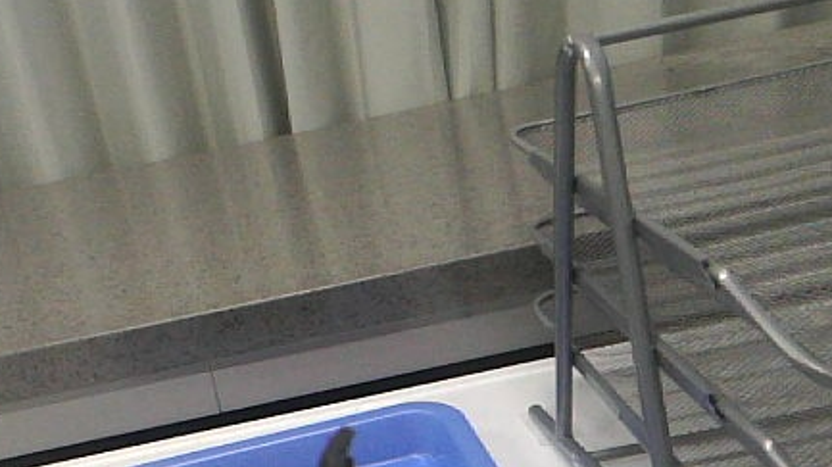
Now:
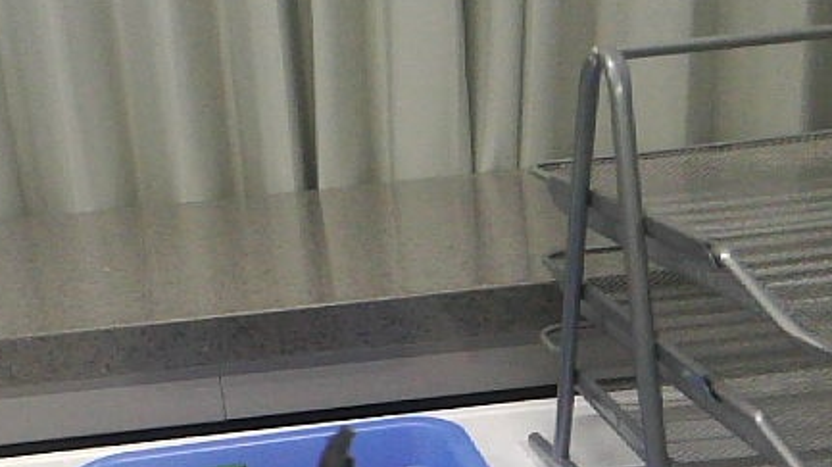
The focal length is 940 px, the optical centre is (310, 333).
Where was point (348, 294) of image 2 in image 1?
[333, 275]
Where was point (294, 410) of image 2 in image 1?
[288, 396]
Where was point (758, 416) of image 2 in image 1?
[766, 443]
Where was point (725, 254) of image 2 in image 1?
[723, 273]
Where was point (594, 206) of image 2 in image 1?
[580, 193]
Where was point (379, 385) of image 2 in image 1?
[373, 363]
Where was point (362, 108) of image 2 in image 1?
[329, 44]
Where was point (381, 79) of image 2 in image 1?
[346, 12]
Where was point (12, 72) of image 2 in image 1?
out of view
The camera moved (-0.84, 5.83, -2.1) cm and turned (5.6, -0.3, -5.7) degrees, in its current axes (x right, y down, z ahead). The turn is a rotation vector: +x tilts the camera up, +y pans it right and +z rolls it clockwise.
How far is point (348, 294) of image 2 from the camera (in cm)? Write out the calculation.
In image 1: (333, 275)
Lens distortion: small
With the camera's turn undone = (333, 275) rotated by (-5.6, 0.3, 5.7) degrees = (339, 370)
Shift in y = 370 - 294 = 76 px
Pixels from centre = 370 - 333 = 37 px
Depth = (focal length * move down - pixels from centre * move ahead) / shift = (940 * 5.83 - 37 * (-2.1)) / 76 = (5480.2 - (-77.7)) / 76 = 5557.9 / 76 = 73.1 cm
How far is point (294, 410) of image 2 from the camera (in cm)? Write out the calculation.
In image 1: (288, 396)
Lens distortion: small
With the camera's turn undone = (288, 396) rotated by (-5.6, 0.3, 5.7) degrees = (282, 487)
Shift in y = 487 - 410 = 77 px
Pixels from centre = 487 - 333 = 154 px
Depth = (focal length * move down - pixels from centre * move ahead) / shift = (940 * 5.83 - 154 * (-2.1)) / 77 = (5480.2 - (-323.4)) / 77 = 5803.6 / 77 = 75.4 cm
